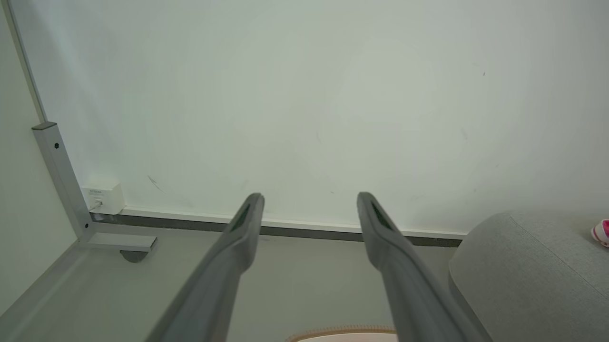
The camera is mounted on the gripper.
(1) the depth at point <63, 37> (cm)? A rough figure will do. Say it as you would aloud.
Solution: fifty centimetres
(2) So how far is point <195, 252> from point <293, 269> (cm)? A rough figure will do. Say it as you would aloud.
Solution: thirty-one centimetres
(3) Point <271, 170> from point <63, 37>, distance (cm)? A rough figure will do. Say it as you would aloud.
Solution: fifty-nine centimetres
